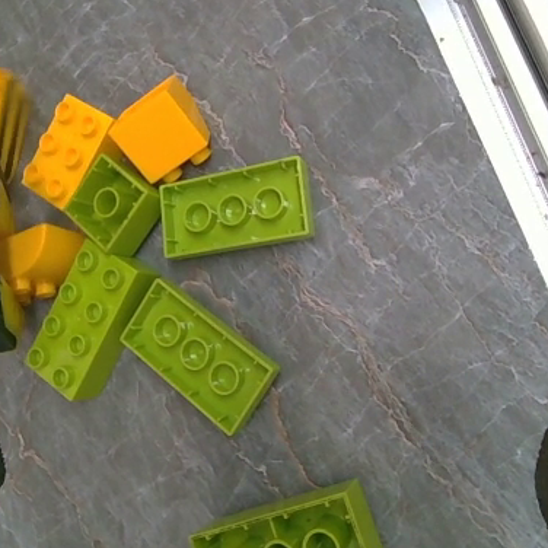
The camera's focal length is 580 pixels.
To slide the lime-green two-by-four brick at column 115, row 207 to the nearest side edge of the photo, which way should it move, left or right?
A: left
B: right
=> A
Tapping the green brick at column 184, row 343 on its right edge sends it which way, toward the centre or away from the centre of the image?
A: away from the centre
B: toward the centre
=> A
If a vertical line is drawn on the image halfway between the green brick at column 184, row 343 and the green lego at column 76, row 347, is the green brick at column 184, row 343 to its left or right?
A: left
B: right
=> B
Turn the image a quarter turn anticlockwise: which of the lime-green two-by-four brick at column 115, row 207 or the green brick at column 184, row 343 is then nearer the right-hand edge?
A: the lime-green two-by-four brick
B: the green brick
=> B
